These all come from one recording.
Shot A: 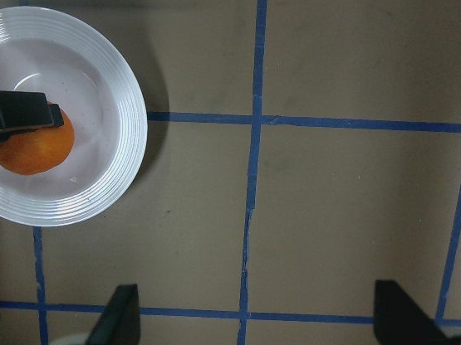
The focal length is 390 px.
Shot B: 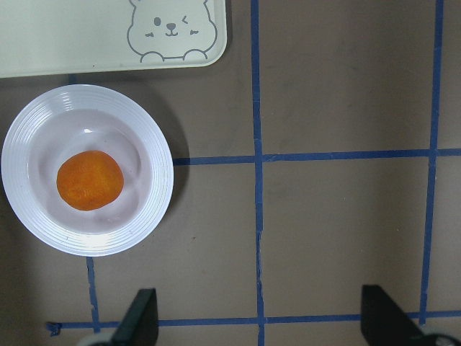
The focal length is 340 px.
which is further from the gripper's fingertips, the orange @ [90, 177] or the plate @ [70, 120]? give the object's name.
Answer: the plate
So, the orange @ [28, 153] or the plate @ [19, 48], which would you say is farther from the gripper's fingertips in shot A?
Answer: the plate
